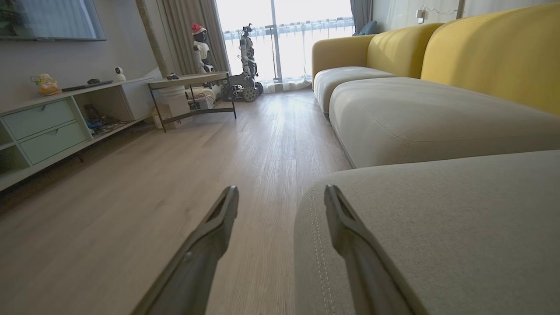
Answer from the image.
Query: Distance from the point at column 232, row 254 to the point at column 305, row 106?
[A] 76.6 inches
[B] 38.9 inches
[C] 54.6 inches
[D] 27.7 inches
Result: A
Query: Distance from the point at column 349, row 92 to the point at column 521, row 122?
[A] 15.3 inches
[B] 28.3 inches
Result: B
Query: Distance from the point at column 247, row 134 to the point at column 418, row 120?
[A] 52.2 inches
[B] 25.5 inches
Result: A
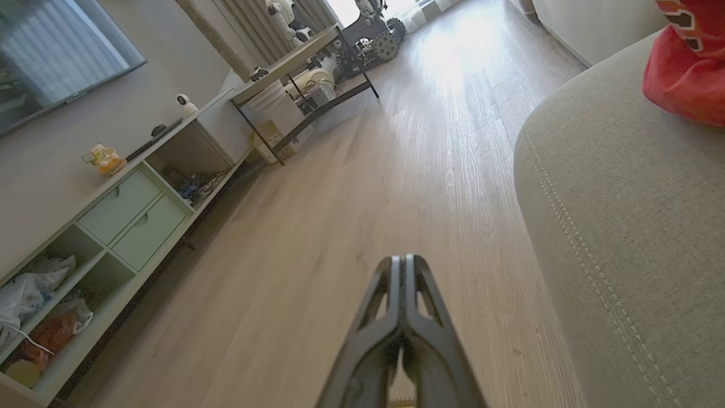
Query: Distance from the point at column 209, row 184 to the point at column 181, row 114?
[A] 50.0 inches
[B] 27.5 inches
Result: B
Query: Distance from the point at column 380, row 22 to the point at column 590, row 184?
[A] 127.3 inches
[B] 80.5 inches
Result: A
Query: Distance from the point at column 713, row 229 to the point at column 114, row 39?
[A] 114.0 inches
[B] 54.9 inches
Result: A
